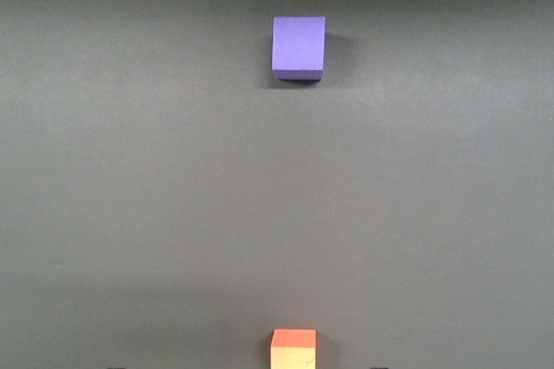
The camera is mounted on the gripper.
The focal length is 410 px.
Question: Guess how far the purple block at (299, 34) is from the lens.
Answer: approximately 48.2 centimetres

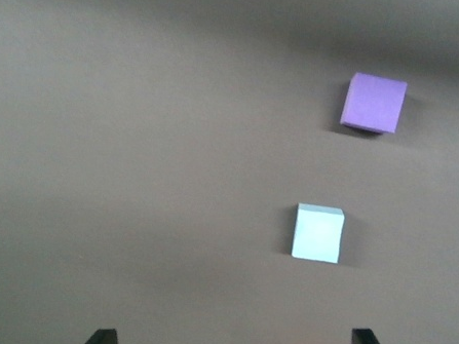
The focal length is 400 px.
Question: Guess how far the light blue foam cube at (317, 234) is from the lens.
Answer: approximately 49.9 centimetres

